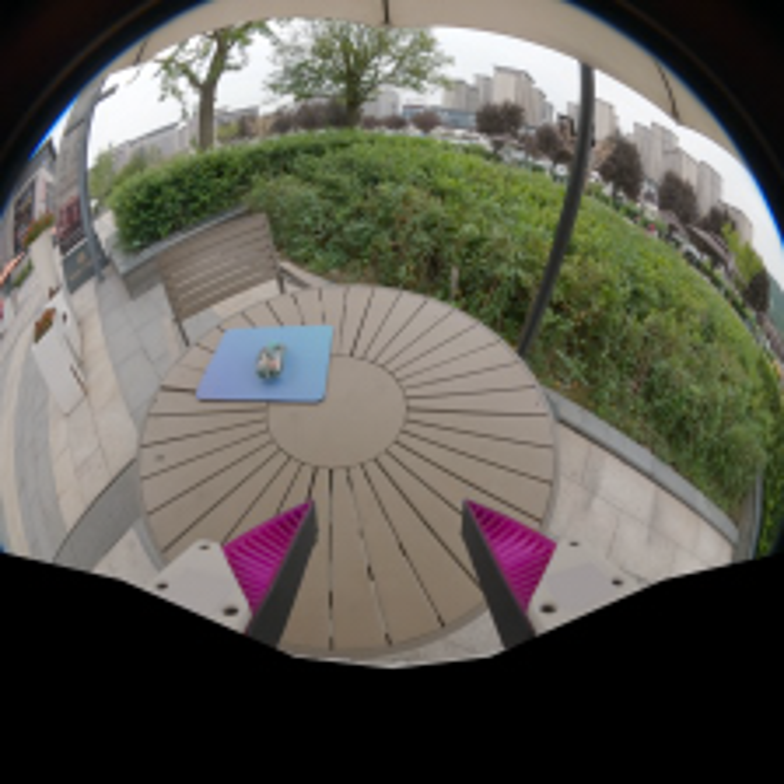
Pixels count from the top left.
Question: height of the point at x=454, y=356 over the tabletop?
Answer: 0.0 cm

